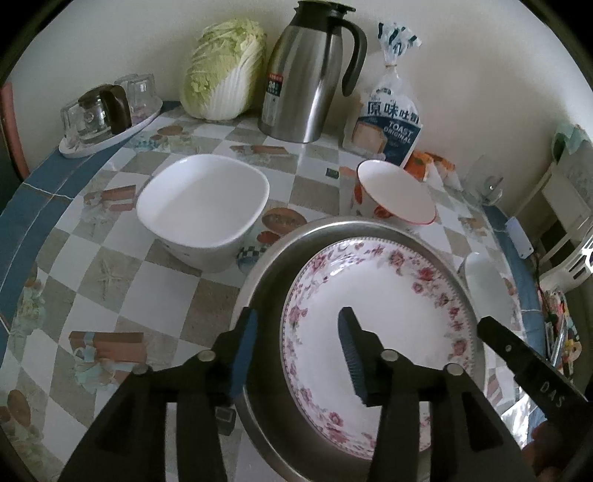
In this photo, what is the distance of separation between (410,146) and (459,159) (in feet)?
0.81

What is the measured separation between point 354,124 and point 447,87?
0.27 metres

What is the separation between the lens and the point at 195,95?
29.1cm

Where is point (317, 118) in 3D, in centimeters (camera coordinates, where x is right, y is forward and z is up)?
(4.0, 35.5, 24.5)

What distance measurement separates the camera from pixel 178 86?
1.263 ft

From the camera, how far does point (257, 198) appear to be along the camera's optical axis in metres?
0.20

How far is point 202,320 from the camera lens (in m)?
0.18

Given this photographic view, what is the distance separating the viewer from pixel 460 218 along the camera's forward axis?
1.229 ft

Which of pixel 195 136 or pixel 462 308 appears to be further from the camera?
pixel 195 136

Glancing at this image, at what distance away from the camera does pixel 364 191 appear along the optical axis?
230 mm

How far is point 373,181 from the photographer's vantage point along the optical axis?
27.9cm

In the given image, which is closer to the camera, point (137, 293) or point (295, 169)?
point (137, 293)

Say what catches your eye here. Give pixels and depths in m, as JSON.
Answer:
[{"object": "red-rimmed strawberry bowl", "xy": [395, 193], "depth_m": 0.285}, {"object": "napa cabbage", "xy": [226, 71], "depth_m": 0.266}, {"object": "white round bowl", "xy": [482, 282], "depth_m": 0.238}, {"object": "steel thermos jug", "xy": [308, 74], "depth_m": 0.280}, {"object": "white squarish bowl", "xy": [202, 208], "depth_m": 0.239}, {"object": "floral plate", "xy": [371, 297], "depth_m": 0.191}]

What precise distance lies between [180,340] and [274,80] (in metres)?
0.39

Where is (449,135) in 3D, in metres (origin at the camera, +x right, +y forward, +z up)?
(0.377, 0.405, 0.291)

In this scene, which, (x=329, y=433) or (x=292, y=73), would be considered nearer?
(x=329, y=433)

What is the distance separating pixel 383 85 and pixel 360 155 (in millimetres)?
148

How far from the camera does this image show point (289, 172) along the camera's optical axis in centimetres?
31.4
